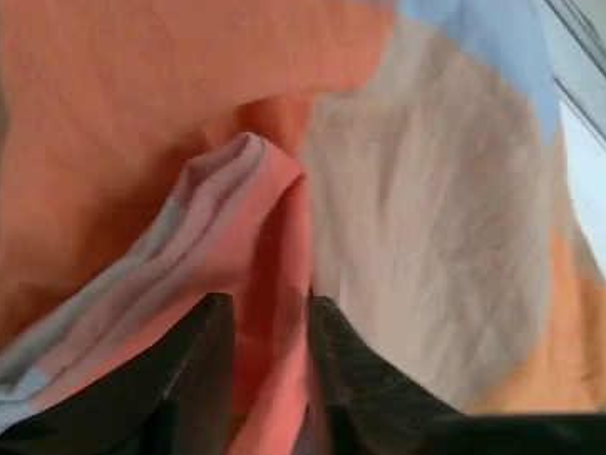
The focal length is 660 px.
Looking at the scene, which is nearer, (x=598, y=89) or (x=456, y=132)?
(x=456, y=132)

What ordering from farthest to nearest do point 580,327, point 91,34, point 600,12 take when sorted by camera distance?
point 600,12 > point 580,327 > point 91,34

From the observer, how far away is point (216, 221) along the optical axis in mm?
145

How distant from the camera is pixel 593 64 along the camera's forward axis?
291mm

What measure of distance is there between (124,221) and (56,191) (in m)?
0.017

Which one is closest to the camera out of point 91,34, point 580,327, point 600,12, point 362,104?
point 91,34

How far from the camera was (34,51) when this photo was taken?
0.144 meters

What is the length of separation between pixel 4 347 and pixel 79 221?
3.5cm

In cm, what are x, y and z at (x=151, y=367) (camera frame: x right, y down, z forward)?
(-2.3, 2.1, 9.9)

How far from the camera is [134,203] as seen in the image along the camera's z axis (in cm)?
15.6

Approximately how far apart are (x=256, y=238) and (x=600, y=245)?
8.80 inches

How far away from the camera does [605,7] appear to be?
0.913ft

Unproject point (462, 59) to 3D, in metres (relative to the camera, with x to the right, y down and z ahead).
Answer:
(0.042, -0.045, 0.175)

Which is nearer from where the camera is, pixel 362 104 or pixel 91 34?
pixel 91 34

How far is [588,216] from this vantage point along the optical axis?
30.7cm

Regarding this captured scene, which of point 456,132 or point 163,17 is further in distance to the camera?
point 456,132

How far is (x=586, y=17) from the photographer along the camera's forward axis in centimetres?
28.4

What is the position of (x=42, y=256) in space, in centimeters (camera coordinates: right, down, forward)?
(-6.1, 0.7, 15.3)

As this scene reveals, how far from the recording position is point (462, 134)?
18.4 centimetres

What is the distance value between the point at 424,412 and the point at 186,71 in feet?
0.327

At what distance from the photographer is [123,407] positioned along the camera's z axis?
3.24 inches

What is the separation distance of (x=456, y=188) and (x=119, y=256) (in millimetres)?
95

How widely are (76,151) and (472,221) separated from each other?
0.112m
